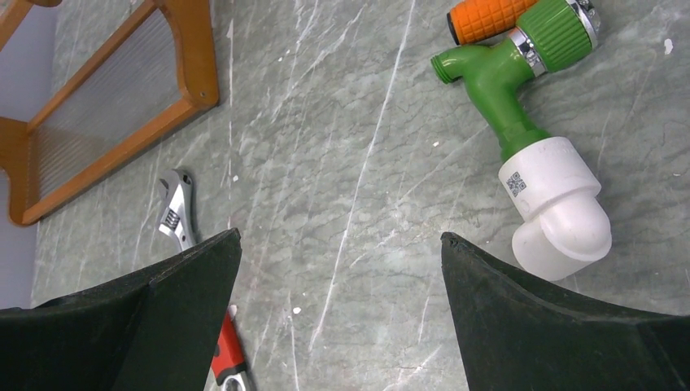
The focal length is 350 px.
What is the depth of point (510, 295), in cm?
8.2
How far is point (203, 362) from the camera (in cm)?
11.4
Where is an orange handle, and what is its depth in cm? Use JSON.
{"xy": [480, 18], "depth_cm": 21.1}
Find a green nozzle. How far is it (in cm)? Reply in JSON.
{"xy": [552, 40], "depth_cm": 18.0}
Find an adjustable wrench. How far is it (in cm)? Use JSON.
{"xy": [229, 366], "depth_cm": 30.7}
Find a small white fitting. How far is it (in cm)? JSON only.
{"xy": [561, 239], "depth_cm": 16.0}
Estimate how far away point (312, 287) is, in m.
0.285
